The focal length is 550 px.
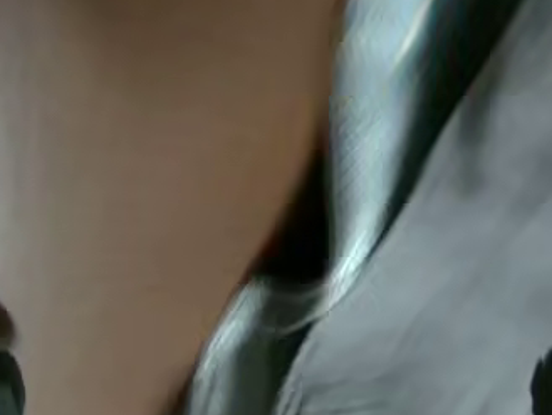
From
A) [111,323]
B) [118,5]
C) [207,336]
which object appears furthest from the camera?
[207,336]

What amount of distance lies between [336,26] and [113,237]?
5.5 cm

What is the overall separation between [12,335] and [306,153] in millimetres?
66

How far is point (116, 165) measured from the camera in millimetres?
89

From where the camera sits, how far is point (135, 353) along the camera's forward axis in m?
0.13

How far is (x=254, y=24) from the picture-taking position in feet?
0.28

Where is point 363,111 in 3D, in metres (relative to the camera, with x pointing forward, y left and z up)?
(0.111, -0.018, 0.020)

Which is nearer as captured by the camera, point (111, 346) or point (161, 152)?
point (161, 152)

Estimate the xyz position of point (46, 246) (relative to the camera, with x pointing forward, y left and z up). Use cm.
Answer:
(9.2, 3.9, -0.6)

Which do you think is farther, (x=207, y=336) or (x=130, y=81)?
(x=207, y=336)

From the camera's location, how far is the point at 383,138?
0.12 metres

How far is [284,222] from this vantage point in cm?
12.6

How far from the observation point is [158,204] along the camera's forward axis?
0.10m

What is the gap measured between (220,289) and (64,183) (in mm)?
55

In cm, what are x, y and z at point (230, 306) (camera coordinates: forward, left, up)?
(13.8, 1.1, -2.5)

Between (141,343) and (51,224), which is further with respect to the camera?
(141,343)

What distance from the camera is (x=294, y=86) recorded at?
9.9 cm

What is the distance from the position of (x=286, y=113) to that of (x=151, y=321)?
5.7 centimetres

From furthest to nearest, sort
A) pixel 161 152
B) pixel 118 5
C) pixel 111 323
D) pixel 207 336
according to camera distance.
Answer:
pixel 207 336 → pixel 111 323 → pixel 161 152 → pixel 118 5

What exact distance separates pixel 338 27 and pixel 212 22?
25 mm

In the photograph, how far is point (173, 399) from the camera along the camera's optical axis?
15.5 cm

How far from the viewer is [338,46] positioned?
0.10m
